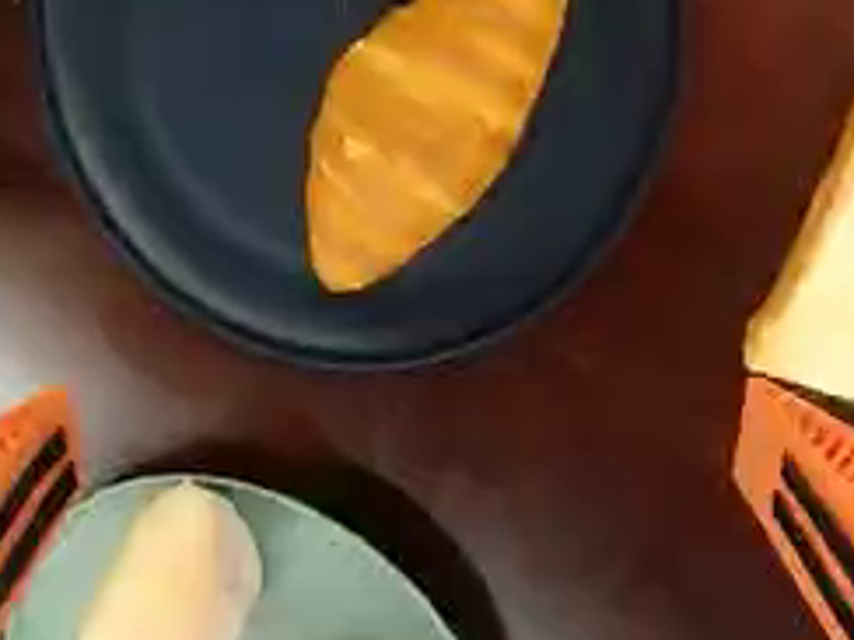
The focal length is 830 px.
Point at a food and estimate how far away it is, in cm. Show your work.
Position in the image: (425, 106)
Edge pixels: (364, 39), (498, 172)
Size in pixels = sqrt((498 - 364)**2 + (172 - 39)**2) = 189 px
Physical size ~ 6.4 cm
Distance from the camera = focal length * physical size / size in pixels = 830 * 6.4 / 189 = 28.1 cm
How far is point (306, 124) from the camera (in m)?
0.33
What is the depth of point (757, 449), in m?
0.17
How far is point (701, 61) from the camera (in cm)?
28.8
